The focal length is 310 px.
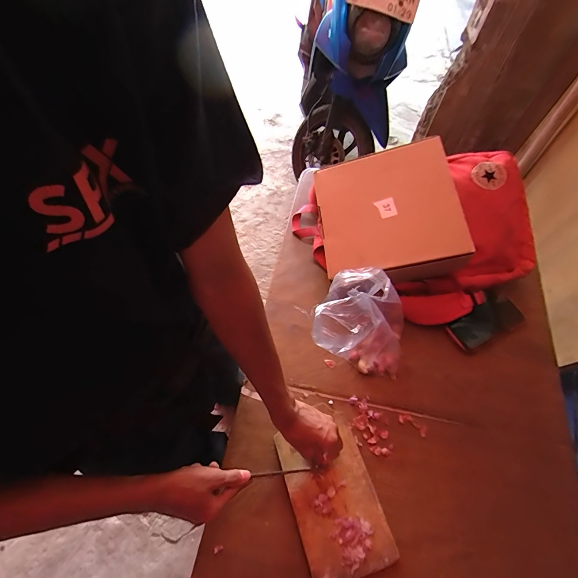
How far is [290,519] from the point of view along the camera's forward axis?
1.640 feet

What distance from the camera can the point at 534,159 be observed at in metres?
1.202

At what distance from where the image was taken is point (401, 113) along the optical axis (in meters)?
2.130

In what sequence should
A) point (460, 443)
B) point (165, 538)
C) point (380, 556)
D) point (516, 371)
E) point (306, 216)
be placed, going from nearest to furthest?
point (380, 556)
point (460, 443)
point (516, 371)
point (306, 216)
point (165, 538)

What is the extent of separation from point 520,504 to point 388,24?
5.018 ft

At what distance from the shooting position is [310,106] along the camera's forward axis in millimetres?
1651

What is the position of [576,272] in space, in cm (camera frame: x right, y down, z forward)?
(84.3, -4.7, 93.0)

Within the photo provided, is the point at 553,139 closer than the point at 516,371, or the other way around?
the point at 516,371

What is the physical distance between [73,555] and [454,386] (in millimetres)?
1357

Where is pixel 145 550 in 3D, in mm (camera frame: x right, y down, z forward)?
(-497, 906, 1059)

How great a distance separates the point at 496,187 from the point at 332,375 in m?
0.512

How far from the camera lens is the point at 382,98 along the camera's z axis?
4.595ft

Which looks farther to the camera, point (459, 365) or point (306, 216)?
point (306, 216)

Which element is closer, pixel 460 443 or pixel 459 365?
pixel 460 443

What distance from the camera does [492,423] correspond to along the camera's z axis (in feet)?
1.898

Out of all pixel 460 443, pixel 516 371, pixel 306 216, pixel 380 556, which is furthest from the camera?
pixel 306 216

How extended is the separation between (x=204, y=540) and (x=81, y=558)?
94.6 cm

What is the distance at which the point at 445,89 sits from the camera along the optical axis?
4.623 ft

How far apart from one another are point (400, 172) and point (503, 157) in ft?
0.748

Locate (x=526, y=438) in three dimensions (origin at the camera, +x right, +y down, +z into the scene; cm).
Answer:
(42.8, 27.1, 56.7)

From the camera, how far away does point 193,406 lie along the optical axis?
0.410 meters

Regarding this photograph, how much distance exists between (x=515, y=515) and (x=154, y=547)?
1.130 meters

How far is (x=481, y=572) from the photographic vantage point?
18.65 inches
